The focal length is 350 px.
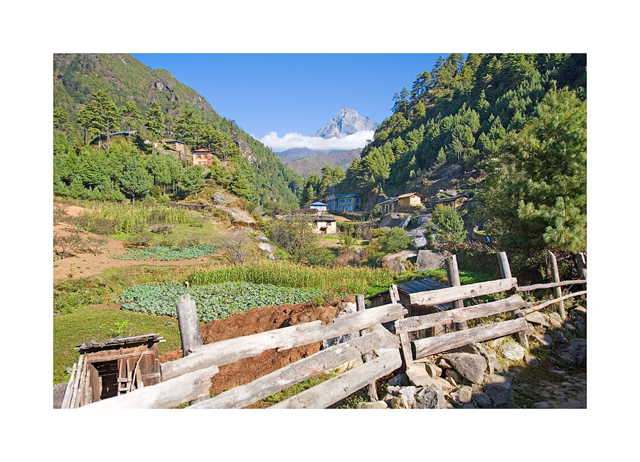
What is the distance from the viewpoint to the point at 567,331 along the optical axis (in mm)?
6859

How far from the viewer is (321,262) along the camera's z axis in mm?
22312

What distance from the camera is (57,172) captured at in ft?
105

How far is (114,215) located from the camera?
1052 inches

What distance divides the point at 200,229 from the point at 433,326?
2642 centimetres

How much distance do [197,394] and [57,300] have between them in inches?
440

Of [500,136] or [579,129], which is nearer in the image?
[579,129]

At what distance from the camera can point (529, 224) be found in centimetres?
954

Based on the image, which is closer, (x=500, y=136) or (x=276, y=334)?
(x=276, y=334)

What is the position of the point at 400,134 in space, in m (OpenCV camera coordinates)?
(17.67, -21.09, 76.50)

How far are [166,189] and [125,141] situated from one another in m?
19.8

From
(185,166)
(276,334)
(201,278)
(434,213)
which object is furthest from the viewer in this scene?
(185,166)

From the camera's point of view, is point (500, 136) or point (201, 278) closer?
point (201, 278)

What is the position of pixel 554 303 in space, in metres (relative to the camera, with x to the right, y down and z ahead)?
(4.96, 1.53, 7.40)

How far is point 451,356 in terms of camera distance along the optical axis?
4.95 metres

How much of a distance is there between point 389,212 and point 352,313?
140ft

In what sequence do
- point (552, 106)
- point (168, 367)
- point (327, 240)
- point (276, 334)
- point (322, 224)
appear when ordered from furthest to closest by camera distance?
point (322, 224) → point (327, 240) → point (552, 106) → point (276, 334) → point (168, 367)

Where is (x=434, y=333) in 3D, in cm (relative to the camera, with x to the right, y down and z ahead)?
(185, 166, 563)

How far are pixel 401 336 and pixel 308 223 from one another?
23.0 metres

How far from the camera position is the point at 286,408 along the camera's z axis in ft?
12.2

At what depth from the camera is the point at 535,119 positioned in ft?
33.1

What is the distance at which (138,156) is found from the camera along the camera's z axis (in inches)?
1791

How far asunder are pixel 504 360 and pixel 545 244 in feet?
16.9
